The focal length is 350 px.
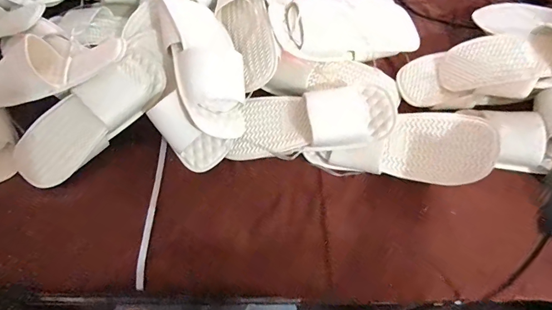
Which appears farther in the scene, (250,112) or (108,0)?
(108,0)

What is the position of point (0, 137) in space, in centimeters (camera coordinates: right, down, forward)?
(-40.5, -2.6, 49.3)

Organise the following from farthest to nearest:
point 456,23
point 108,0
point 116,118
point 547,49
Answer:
point 456,23
point 108,0
point 547,49
point 116,118

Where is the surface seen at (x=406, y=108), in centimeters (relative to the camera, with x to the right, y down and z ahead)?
(21.5, -7.7, 59.5)

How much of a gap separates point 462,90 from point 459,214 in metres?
0.20

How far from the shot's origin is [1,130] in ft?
1.61

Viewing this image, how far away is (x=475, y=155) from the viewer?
49.9 centimetres

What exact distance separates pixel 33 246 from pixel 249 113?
1.994 ft

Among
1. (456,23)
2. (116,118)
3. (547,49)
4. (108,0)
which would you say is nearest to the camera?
(116,118)

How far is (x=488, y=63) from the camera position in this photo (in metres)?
0.57

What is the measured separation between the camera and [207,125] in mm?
496

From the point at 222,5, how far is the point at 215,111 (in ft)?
0.71

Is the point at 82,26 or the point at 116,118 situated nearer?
the point at 116,118

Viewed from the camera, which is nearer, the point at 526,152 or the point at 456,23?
the point at 526,152

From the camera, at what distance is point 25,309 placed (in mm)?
766

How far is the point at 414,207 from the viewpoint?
0.53 metres

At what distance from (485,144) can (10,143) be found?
0.68m

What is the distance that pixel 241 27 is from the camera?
0.57m

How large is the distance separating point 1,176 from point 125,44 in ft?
0.89

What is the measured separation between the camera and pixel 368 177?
1.804 feet

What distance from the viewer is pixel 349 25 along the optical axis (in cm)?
56.6

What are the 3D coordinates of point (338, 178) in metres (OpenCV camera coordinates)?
(0.095, 0.037, 0.547)

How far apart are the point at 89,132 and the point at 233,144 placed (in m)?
0.21
